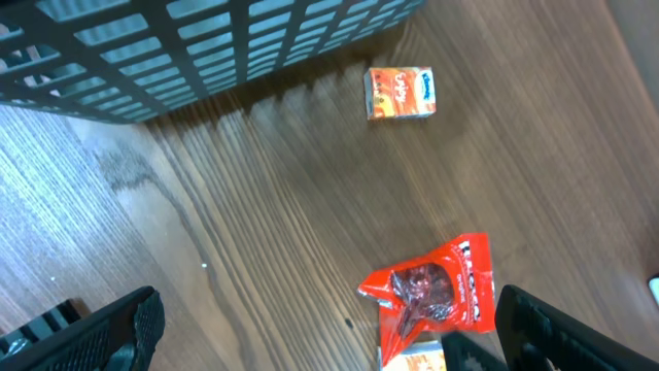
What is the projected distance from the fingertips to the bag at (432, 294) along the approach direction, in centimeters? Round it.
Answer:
19cm
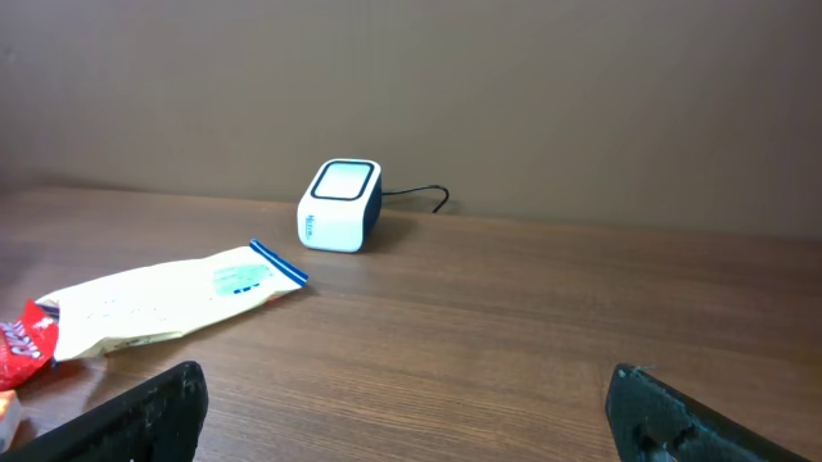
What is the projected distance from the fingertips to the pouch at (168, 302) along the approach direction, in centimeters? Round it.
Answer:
25cm
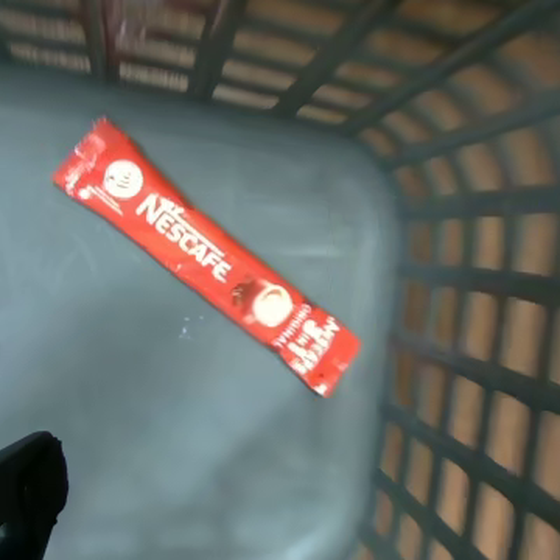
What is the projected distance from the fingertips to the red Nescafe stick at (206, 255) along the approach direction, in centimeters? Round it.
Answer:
13cm
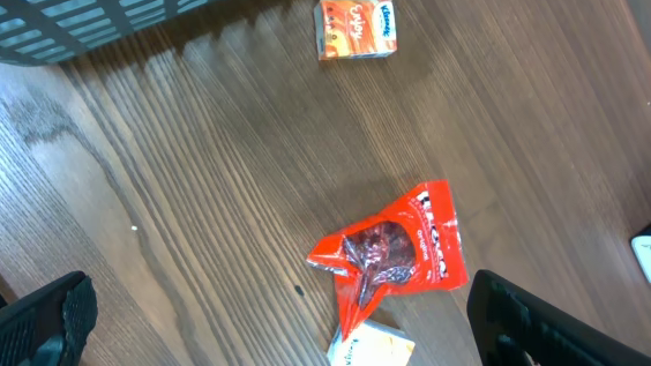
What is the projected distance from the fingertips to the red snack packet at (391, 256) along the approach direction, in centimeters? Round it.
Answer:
20cm
